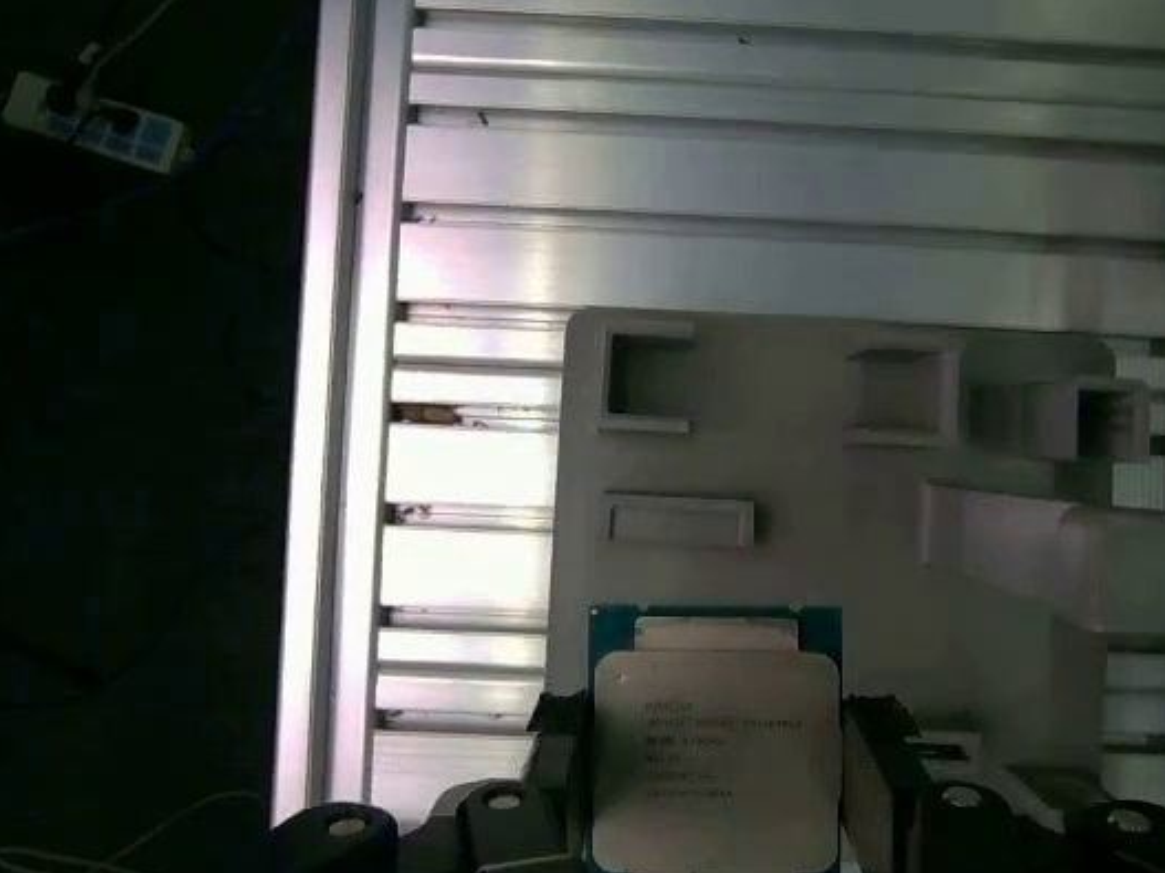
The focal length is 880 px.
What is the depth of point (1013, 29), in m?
0.356
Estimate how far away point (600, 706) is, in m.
0.145
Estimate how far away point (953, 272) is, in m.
0.351
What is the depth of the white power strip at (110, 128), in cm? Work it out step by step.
True size ~ 24.3 cm
Endpoints: (7, 95), (188, 153)
Apparent size = sqrt((188 - 7)**2 + (153 - 95)**2) = 190 px
Distance from the camera = focal length * true size / apparent size = 880 * 24.3 / 190 = 112.5 cm
